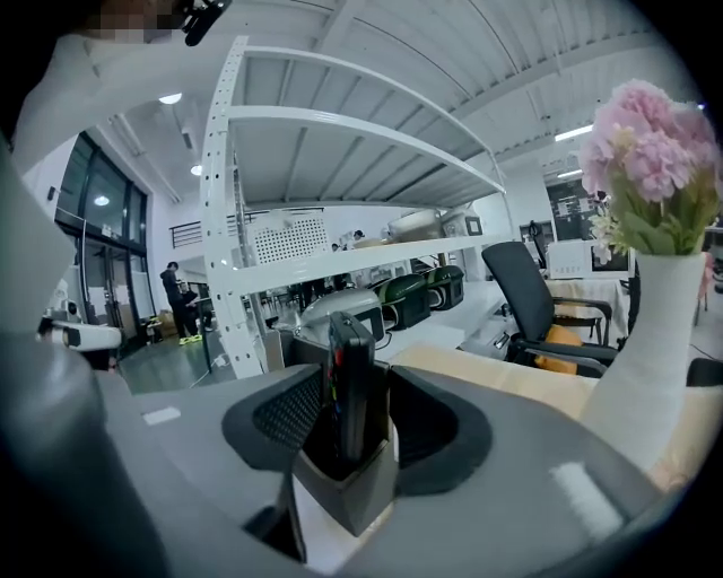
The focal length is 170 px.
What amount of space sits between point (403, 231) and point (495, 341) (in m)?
0.916

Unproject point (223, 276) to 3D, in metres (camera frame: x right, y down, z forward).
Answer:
(-0.248, -0.014, 0.268)

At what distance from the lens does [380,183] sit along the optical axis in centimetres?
92.2

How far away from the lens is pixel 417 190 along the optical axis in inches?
41.19

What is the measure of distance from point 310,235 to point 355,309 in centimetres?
35.8

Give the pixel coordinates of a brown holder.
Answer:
(351, 497)

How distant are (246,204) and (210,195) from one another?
0.639 m

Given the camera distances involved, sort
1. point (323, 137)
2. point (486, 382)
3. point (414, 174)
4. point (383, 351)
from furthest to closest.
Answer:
point (414, 174), point (383, 351), point (323, 137), point (486, 382)

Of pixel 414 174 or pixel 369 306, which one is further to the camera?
pixel 414 174

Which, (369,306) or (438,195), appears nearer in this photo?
(369,306)

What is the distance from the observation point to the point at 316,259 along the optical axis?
0.358m

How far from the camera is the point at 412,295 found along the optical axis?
82.9 cm

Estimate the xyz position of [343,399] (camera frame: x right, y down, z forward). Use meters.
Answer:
(-0.008, 0.069, 0.090)

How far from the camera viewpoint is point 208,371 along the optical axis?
1293 mm

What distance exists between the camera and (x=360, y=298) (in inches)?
25.88

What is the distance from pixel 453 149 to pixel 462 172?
2.243ft

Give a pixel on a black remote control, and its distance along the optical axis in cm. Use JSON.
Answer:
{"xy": [349, 373], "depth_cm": 9.0}

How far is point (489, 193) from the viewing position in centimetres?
119.7

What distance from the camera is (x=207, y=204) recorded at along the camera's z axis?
9.87 inches
